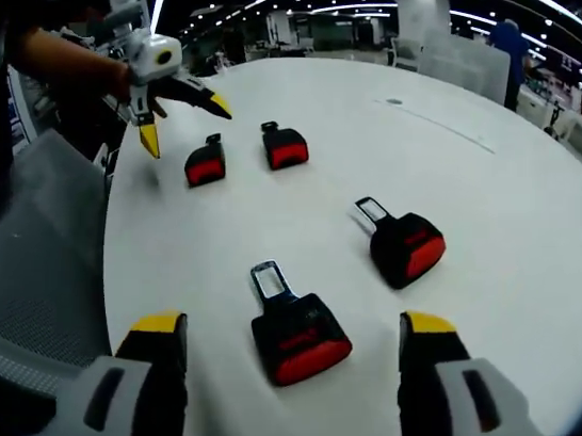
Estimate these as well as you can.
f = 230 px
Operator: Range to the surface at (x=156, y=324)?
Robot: Depth: 8.5 cm.
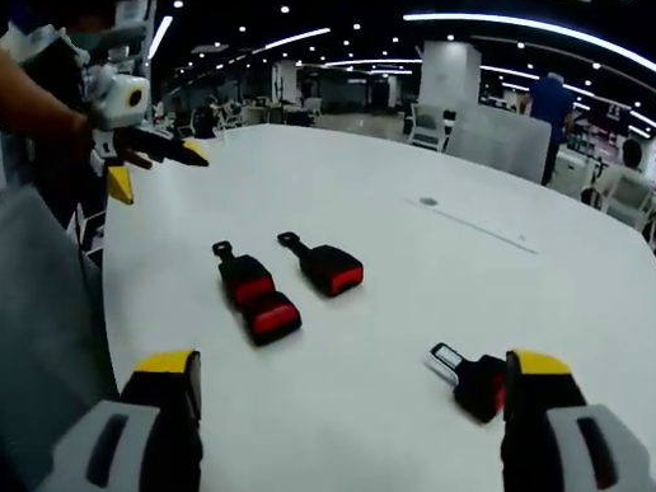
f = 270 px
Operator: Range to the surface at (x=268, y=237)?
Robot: Depth: 40.6 cm.
